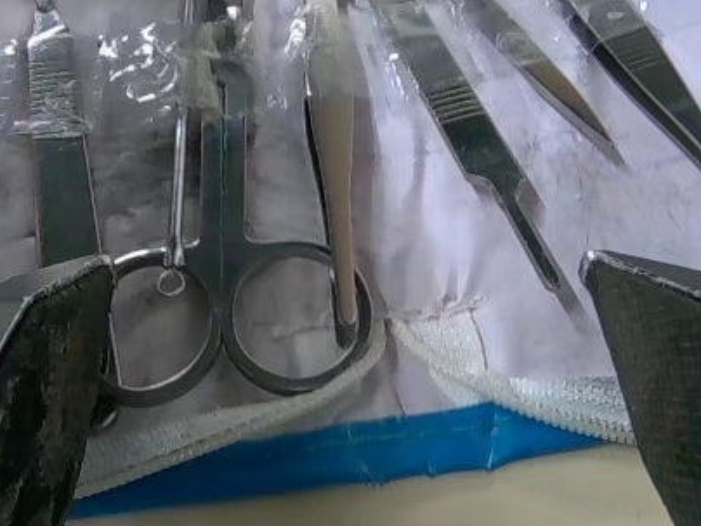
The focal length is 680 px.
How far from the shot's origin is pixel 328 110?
0.130 m

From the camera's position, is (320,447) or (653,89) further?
(653,89)

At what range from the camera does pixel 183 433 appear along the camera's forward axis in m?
0.095

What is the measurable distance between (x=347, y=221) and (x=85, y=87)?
63 mm

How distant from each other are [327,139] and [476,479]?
0.063 m

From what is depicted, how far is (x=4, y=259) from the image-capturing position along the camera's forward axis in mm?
107

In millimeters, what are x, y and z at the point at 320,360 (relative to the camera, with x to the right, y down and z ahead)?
(-5, 15, 105)

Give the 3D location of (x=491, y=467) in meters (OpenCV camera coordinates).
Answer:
(0.020, 0.029, 0.100)

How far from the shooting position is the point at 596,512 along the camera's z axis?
0.098m

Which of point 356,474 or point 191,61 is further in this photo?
point 191,61

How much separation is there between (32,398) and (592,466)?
76 millimetres

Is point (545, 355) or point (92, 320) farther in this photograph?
point (545, 355)

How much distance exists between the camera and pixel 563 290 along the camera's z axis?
0.112 metres

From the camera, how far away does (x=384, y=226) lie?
0.393 feet

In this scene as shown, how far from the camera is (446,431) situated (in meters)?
0.102

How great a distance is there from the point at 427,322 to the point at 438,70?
5.8 cm

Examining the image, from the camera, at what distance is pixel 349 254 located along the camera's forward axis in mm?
112

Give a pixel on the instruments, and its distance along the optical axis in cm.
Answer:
(332, 150), 12.3 cm
